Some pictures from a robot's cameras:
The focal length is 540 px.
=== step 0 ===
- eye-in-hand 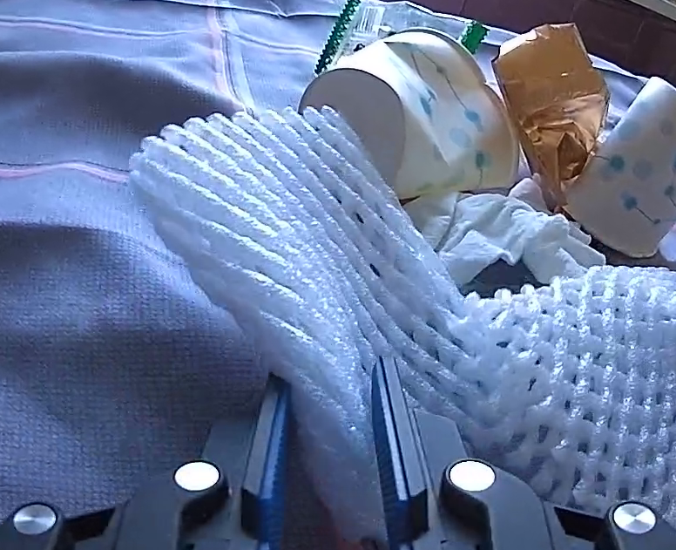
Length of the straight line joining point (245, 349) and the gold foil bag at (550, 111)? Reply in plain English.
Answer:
Point (245, 349) and the gold foil bag at (550, 111) sit about 16.7 cm from each other.
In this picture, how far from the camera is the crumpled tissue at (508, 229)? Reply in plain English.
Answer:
From the viewpoint of this photo, the crumpled tissue at (508, 229) is 17.5 cm away.
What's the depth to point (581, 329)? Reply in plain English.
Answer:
Point (581, 329) appears at a camera distance of 13.0 cm.
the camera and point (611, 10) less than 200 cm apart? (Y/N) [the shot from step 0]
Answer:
Y.
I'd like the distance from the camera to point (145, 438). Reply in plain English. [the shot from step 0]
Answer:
Point (145, 438) has a depth from the camera of 11.5 cm.
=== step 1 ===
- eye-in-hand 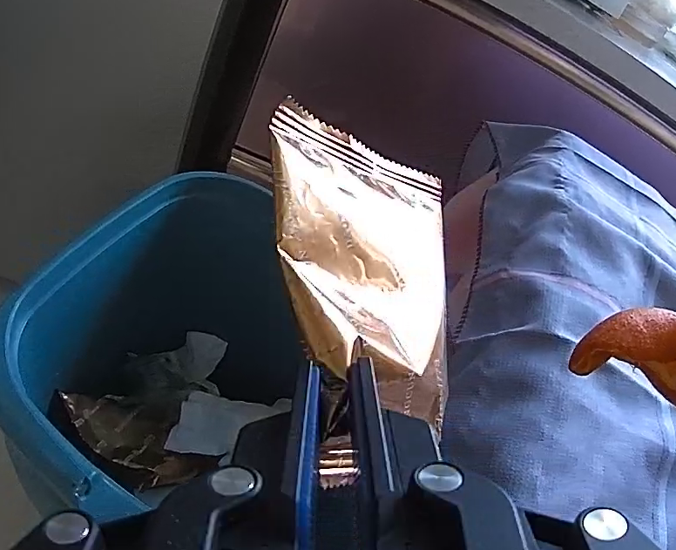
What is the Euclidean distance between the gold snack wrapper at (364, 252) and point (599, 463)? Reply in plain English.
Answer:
The distance of the gold snack wrapper at (364, 252) from point (599, 463) is about 13.6 cm.
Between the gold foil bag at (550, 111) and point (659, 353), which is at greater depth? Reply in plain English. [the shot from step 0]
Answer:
From the camera's viewpoint, the farther of the gold foil bag at (550, 111) and point (659, 353) is the gold foil bag at (550, 111).
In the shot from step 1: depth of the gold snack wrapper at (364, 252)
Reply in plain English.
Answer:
The camera is separated from the gold snack wrapper at (364, 252) by 15.8 cm.
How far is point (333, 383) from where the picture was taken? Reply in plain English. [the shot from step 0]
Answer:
Along the camera's viewing axis, point (333, 383) is 10.8 cm out.
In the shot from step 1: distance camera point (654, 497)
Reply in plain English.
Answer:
In camera coordinates, point (654, 497) has a depth of 19.3 cm.
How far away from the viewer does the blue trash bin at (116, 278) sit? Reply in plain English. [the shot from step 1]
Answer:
The depth of the blue trash bin at (116, 278) is 27.5 cm.
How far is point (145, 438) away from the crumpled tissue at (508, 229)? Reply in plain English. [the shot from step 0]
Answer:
distance from point (145, 438) to the crumpled tissue at (508, 229) is roughly 13.0 cm
